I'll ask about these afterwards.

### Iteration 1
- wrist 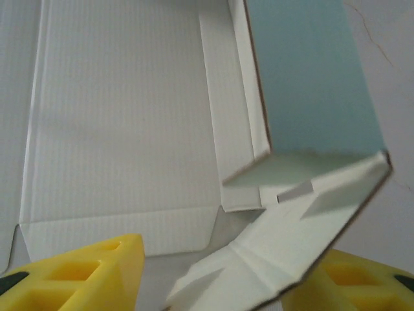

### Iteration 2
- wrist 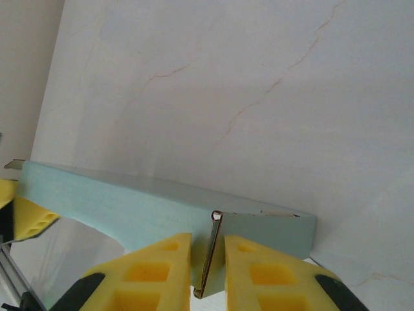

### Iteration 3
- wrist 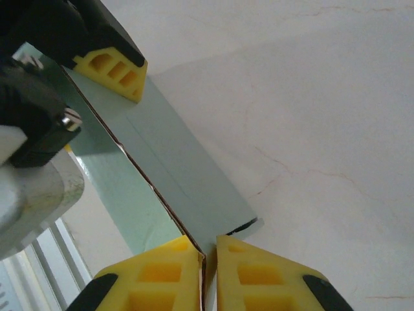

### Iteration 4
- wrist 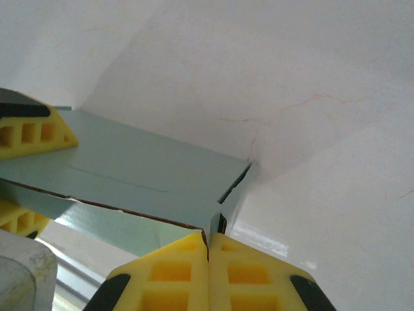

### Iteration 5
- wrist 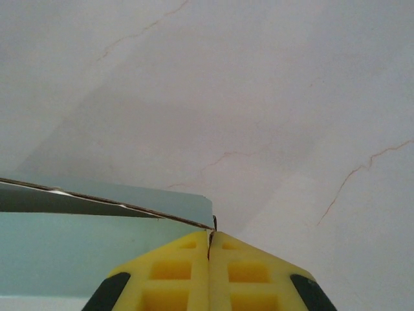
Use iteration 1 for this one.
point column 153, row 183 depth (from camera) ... 18 centimeters
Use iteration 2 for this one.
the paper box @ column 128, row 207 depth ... 12 centimeters
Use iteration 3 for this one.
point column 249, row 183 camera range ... 24 centimeters
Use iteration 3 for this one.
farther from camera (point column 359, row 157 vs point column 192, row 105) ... point column 192, row 105
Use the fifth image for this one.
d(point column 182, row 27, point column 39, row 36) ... 15 centimeters
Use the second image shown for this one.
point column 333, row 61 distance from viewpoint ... 20 centimeters
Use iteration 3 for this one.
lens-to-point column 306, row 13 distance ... 26 centimeters
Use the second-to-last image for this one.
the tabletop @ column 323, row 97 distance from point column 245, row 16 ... 9 centimeters
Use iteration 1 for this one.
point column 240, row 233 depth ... 17 centimeters
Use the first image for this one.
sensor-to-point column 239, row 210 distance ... 18 centimeters
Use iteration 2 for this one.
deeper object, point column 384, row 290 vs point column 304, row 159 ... point column 304, row 159
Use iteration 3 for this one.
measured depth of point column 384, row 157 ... 22 centimeters
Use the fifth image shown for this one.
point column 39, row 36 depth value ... 27 centimeters
